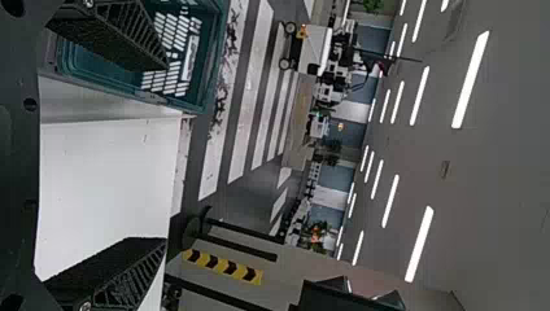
* **Distance (the surface at (549, 185), the surface at (414, 25)):** 25.3 ft
* **the surface at (484, 84)–the surface at (323, 258) distance:** 9.2 ft
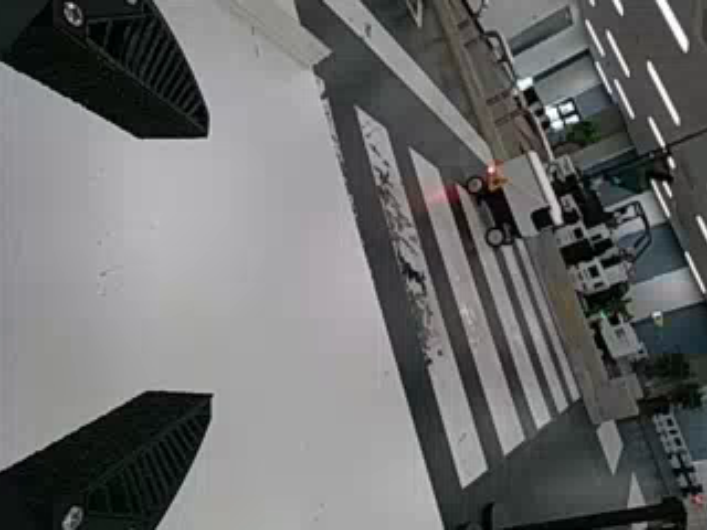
* **Distance (the surface at (425, 425), the surface at (564, 285)):** 18.8 ft
* **the surface at (412, 391)–the surface at (553, 354) distance:** 11.8 ft
